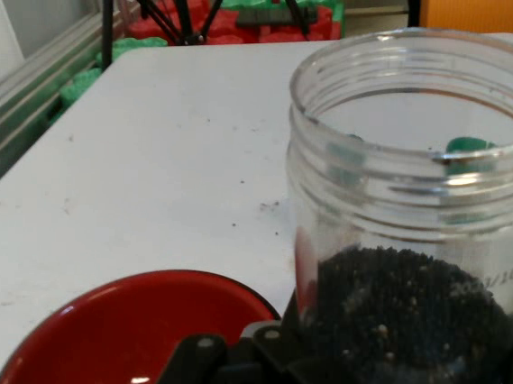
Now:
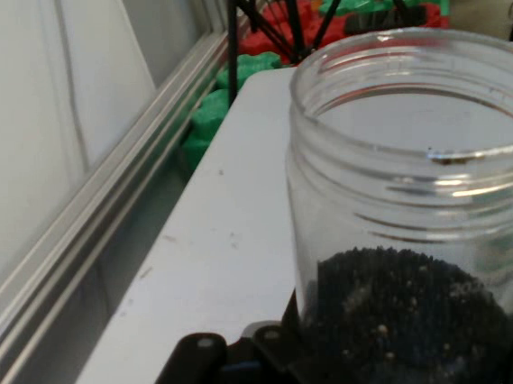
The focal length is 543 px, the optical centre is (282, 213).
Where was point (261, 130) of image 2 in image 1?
[126, 100]
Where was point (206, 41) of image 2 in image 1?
[89, 21]
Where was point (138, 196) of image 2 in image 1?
out of view
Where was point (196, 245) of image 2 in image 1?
[25, 207]
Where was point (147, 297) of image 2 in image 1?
out of view
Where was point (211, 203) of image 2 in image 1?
[54, 166]
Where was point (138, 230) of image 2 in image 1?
out of view
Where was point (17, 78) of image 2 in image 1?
out of view
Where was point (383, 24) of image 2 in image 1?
[273, 20]
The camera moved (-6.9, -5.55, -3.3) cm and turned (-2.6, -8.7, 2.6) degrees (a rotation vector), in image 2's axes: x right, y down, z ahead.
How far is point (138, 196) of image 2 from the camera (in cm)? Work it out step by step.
Match in image 1: out of view, so can't triangulate
Depth ≈ 78.7 cm
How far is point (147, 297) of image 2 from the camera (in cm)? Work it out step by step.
Match in image 1: out of view, so can't triangulate
Depth ≈ 53.5 cm
